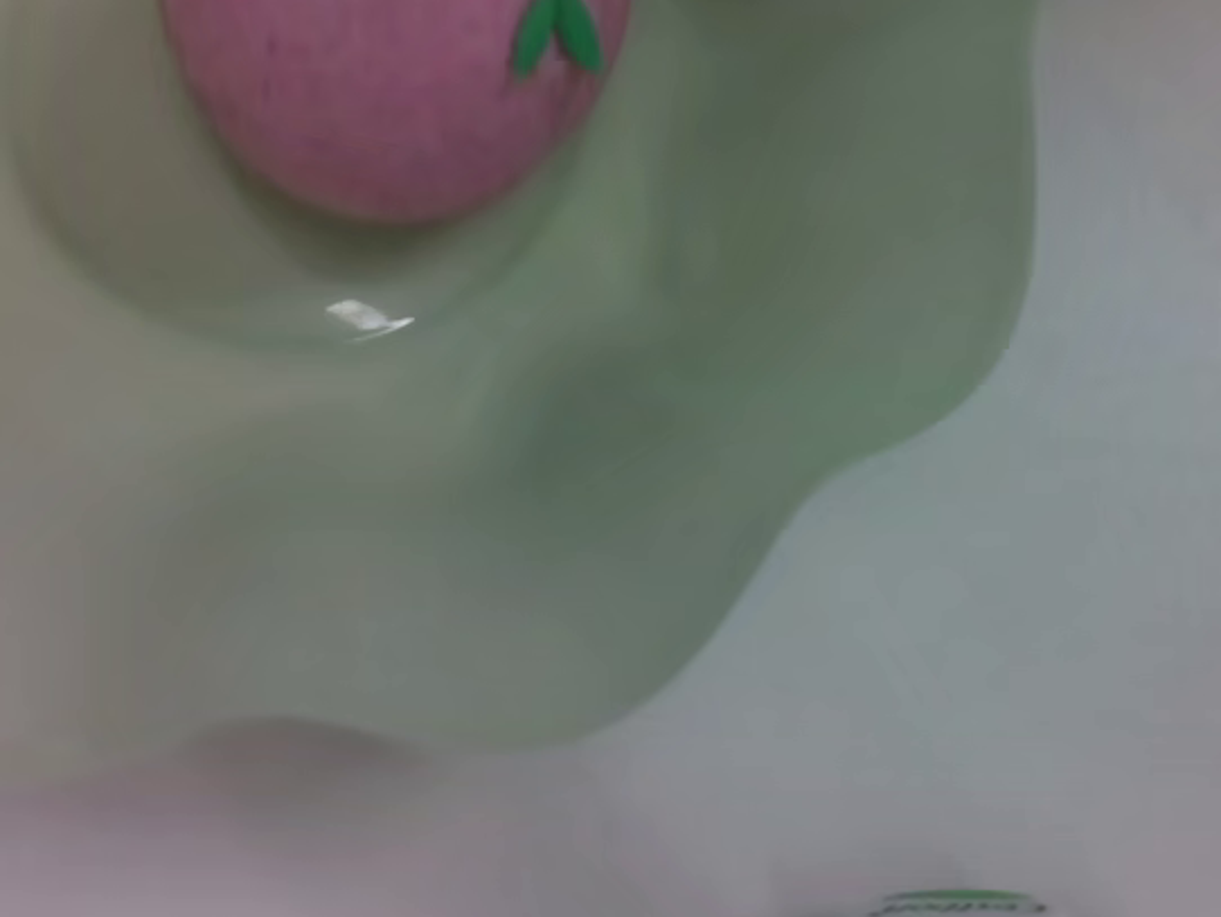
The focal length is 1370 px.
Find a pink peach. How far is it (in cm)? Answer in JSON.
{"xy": [386, 28], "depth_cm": 17.8}
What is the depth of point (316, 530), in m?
0.20
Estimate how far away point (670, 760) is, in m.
0.22
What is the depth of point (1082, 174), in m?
0.25
